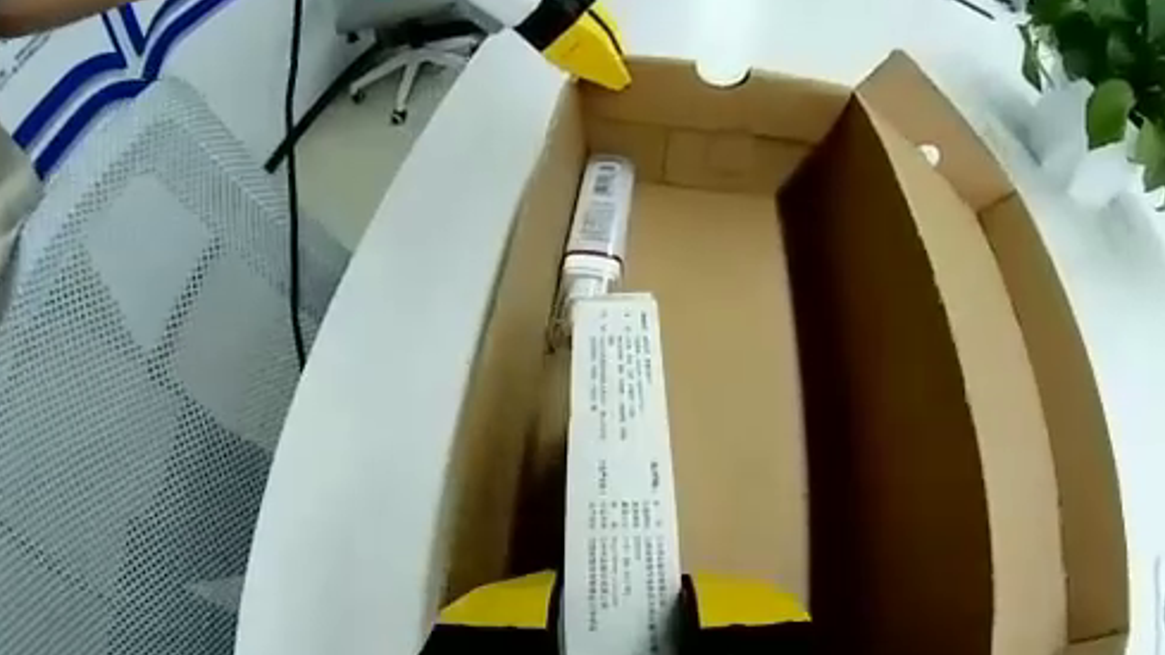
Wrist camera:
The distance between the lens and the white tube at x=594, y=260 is 23 centimeters.
